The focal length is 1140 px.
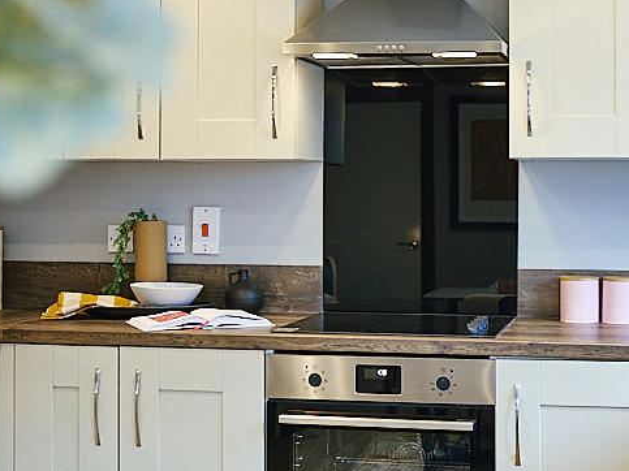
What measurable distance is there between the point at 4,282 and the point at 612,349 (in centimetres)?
227

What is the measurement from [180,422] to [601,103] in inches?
61.1

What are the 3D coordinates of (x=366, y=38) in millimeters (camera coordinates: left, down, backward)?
(-156, -592, -3391)

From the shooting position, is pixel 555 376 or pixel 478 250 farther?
pixel 478 250

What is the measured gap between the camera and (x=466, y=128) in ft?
12.3

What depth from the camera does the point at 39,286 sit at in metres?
4.18

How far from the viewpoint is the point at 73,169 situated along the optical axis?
4123 millimetres

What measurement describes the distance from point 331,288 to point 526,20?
1139 millimetres

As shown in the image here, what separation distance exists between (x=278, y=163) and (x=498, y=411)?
1.25 m

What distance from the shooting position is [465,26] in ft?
10.9

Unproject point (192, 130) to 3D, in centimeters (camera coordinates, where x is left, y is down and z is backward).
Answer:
(39, -33, -365)

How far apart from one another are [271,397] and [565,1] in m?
1.46

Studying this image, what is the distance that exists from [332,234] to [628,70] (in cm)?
116

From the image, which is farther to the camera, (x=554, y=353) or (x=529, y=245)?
(x=529, y=245)

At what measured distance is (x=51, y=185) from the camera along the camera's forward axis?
13.0ft

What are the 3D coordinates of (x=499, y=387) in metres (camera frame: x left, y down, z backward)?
(-0.51, 0.42, -3.11)

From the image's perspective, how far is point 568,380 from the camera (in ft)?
10.1

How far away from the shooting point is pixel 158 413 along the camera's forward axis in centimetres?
339

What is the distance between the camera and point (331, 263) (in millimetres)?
3892

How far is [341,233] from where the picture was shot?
388cm
